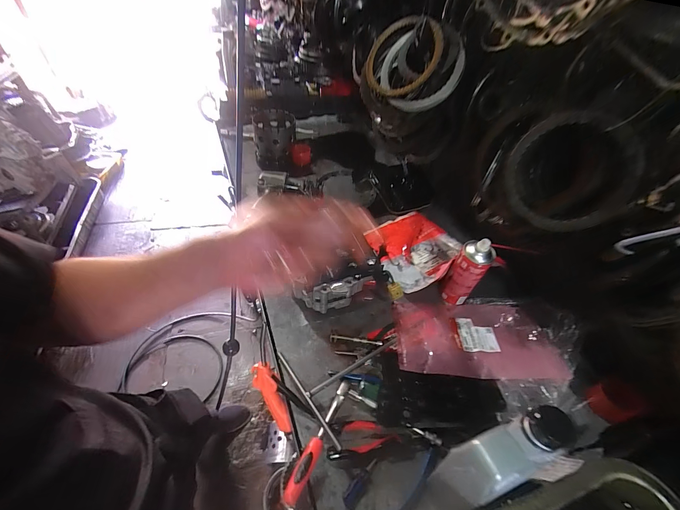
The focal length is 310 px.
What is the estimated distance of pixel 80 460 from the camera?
10.59 inches

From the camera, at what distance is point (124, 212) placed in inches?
86.02

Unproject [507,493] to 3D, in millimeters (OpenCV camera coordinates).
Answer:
(189, 269, 350)

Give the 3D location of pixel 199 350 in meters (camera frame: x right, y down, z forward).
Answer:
(-0.647, 0.441, 1.428)

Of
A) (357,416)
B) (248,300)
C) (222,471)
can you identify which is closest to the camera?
(357,416)

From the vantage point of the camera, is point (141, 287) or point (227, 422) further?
point (227, 422)

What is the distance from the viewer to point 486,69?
0.600 m

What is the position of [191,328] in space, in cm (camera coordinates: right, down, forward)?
(-72.5, 36.0, 151.6)

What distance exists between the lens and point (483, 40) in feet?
1.843

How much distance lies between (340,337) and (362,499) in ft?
0.865

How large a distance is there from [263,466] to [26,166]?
1968mm

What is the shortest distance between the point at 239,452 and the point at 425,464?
0.936 meters

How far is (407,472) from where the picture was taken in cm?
48.8

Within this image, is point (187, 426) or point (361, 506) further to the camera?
point (187, 426)

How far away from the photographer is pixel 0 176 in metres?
1.651

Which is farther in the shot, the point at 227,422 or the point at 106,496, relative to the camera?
the point at 227,422

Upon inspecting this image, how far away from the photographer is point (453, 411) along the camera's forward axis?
53.5 centimetres

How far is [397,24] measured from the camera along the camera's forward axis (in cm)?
72.7

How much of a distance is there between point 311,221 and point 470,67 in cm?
55.0

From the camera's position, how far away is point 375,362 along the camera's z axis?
59.5 centimetres

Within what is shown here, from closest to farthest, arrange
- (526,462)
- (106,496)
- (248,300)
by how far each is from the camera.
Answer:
1. (106,496)
2. (526,462)
3. (248,300)

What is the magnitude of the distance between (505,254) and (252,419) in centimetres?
110.4

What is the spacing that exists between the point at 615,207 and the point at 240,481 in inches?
52.04
